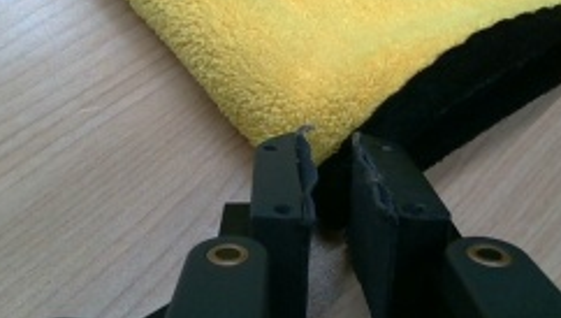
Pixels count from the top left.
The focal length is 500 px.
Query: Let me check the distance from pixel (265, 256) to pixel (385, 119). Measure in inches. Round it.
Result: 2 inches
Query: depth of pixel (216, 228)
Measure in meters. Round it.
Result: 0.11 meters
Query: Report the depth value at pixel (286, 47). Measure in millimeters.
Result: 130 millimeters
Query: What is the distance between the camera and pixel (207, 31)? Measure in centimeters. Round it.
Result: 13 centimeters
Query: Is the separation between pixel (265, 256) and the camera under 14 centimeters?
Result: yes
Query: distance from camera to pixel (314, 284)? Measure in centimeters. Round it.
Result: 11 centimeters
